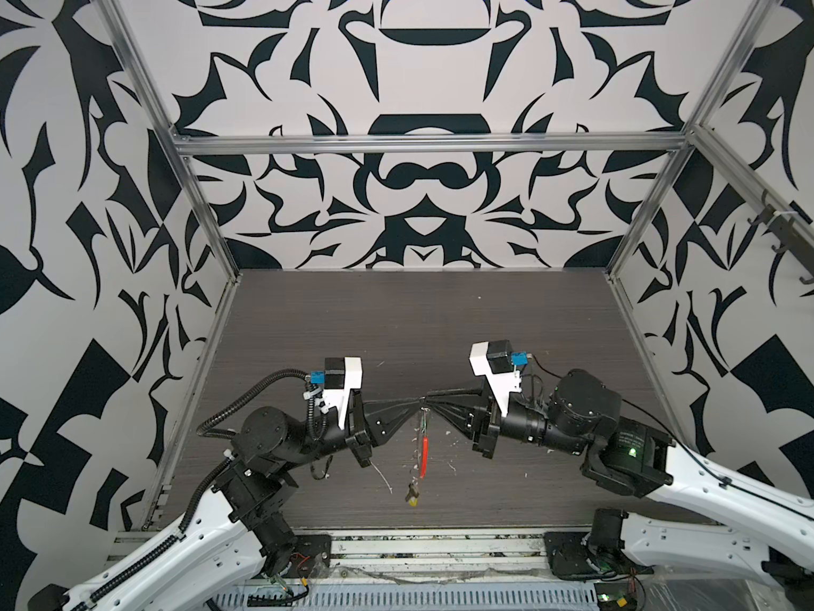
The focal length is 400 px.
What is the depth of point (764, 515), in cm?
42.6
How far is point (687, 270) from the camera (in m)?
0.971
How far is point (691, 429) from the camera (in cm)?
94.8
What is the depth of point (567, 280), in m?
1.250
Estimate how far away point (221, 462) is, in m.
0.548
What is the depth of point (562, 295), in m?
1.214
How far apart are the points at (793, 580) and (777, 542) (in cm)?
7.5
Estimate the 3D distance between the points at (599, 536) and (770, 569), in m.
0.221
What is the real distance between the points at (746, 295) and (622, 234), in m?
0.428
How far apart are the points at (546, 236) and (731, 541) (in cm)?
83.7
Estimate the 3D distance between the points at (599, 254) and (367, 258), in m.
0.714
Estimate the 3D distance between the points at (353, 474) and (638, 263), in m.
0.976
